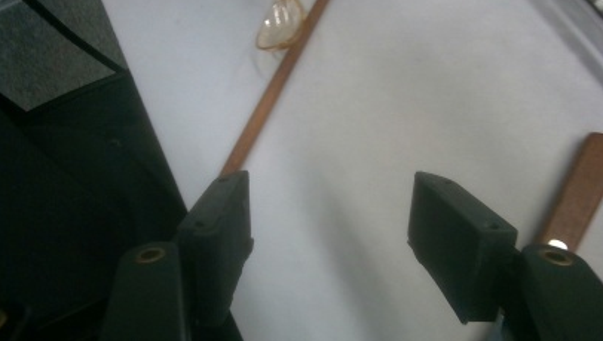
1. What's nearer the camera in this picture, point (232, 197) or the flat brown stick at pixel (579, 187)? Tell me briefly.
Should be point (232, 197).
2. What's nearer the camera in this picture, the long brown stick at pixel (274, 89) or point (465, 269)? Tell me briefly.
Should be point (465, 269).
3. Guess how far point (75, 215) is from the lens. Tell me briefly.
172 mm from the camera.
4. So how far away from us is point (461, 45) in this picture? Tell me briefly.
The camera is 175 mm from point (461, 45).
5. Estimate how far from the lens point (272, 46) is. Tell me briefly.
Its depth is about 179 mm.
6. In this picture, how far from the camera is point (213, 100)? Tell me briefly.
Roughly 173 mm from the viewpoint.
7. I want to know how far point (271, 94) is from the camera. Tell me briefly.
Depth: 172 mm.
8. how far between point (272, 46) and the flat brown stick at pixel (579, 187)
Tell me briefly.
Around 165 mm.
